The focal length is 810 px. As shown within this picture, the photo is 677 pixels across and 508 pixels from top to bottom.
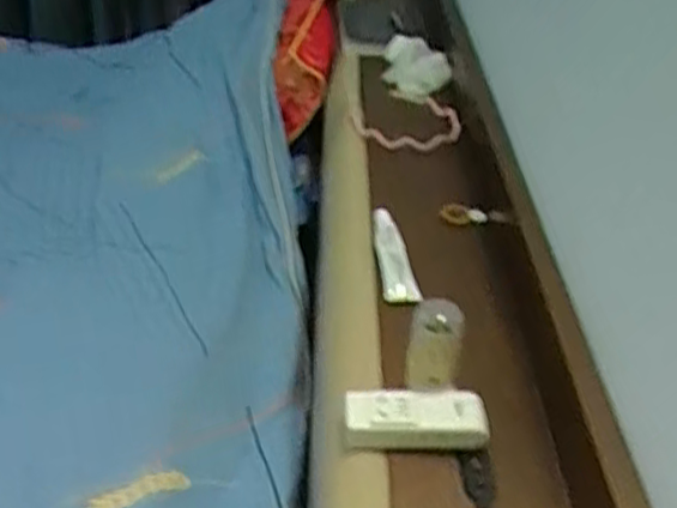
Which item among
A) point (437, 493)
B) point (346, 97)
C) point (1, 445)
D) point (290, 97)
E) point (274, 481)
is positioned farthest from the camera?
point (1, 445)

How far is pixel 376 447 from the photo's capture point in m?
0.550

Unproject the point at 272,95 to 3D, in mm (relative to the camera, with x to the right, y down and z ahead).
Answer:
(-100, -240, 1226)

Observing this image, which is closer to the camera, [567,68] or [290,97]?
[567,68]

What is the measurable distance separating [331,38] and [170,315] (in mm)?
477

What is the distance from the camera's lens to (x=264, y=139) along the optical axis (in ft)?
3.871

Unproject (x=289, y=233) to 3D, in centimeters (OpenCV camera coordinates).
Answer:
(-6.6, -2.8, 109.8)

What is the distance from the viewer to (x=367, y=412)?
1.790 ft

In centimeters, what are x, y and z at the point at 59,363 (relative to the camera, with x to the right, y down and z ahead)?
(-41.5, 16.3, 118.9)

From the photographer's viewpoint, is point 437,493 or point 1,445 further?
point 1,445

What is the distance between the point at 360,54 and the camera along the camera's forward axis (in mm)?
1123

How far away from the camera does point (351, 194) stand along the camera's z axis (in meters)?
0.906

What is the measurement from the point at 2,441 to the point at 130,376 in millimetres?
260

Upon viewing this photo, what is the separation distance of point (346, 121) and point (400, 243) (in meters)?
0.288

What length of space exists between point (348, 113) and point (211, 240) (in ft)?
0.808

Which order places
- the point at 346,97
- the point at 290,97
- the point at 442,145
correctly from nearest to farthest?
the point at 442,145 < the point at 346,97 < the point at 290,97

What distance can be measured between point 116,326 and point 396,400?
28.15 inches

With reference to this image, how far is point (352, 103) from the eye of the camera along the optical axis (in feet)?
3.377

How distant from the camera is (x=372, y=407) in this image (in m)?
0.551

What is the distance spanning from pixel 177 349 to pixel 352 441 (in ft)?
2.151

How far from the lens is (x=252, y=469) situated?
0.769 meters

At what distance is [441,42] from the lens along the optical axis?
1.087 m

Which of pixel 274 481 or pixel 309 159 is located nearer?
pixel 274 481
